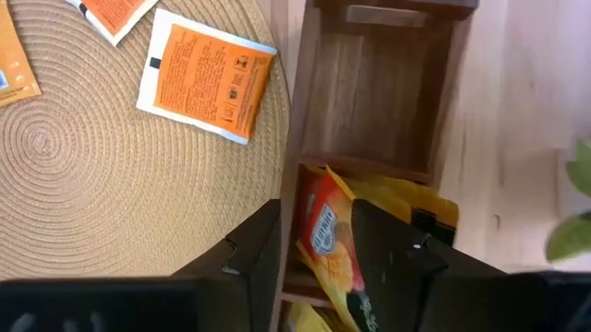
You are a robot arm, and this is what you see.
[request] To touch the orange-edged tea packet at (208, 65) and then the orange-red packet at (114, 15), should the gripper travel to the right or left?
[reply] left
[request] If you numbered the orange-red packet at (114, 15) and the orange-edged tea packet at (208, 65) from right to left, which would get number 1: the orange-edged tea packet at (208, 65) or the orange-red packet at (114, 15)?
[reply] the orange-edged tea packet
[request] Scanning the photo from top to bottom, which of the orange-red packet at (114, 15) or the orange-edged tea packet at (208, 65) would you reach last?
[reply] the orange-edged tea packet
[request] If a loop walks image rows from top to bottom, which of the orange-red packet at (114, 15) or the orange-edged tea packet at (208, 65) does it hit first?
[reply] the orange-red packet
